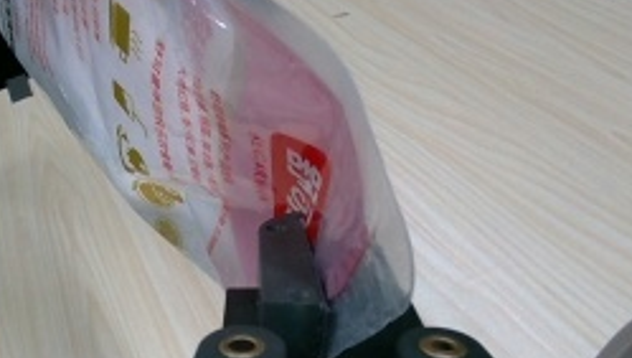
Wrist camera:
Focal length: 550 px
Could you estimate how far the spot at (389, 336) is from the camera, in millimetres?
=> 81 mm.
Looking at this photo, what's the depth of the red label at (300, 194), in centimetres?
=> 11.3 cm.
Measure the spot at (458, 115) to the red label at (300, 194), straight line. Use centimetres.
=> 33.9 cm.
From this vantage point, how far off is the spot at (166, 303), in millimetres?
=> 324 mm.
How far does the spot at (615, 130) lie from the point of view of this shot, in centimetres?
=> 40.3 cm.
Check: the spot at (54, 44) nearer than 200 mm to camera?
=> Yes.
